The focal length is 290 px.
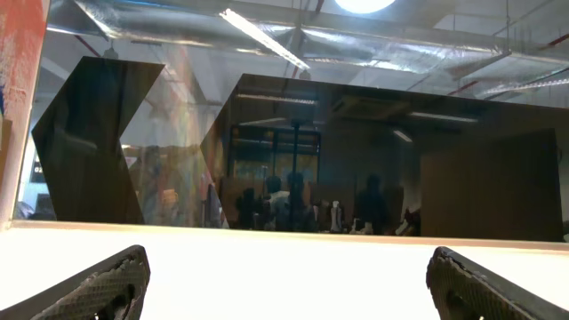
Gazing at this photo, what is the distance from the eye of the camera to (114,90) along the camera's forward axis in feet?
2.51

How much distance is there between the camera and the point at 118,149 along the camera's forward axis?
0.75 m

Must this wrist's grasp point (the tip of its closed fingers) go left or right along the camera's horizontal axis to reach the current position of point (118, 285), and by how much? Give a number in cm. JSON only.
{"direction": "left", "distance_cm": 4.8}

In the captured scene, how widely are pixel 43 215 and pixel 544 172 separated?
145.8 centimetres

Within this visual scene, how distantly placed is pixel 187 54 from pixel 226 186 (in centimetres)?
38.4

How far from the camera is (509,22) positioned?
2.69 meters

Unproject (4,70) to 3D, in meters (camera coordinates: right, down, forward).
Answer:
(-0.639, -0.204, 0.649)

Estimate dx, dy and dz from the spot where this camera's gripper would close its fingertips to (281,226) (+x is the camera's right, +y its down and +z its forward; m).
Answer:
(-0.014, 0.141, 0.677)

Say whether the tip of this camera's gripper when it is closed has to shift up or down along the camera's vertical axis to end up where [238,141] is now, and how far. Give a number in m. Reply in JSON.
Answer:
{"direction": "up", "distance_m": 0.085}

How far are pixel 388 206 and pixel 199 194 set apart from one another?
0.53 metres

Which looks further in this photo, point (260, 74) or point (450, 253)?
point (260, 74)

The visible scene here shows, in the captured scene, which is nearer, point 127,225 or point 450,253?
point 450,253

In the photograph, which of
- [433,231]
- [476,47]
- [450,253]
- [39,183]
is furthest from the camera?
[476,47]

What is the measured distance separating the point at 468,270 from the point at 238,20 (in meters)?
0.99

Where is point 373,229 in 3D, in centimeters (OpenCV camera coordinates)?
(24.3, 19.3, 80.6)

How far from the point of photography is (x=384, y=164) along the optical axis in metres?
0.84

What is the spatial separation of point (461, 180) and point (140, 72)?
981mm

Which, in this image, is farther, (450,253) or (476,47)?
(476,47)

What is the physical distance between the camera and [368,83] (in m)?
0.87

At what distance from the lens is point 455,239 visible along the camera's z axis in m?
0.82

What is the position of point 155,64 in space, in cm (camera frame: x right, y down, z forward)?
(-36.1, -26.4, 78.8)

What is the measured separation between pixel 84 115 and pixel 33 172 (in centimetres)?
18.5

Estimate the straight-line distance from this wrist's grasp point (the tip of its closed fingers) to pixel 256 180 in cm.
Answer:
69.0

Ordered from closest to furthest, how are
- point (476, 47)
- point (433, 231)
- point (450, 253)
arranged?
point (450, 253) → point (433, 231) → point (476, 47)

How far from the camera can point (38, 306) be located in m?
0.06

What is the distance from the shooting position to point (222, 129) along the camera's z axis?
2.583 ft

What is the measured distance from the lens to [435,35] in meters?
2.21
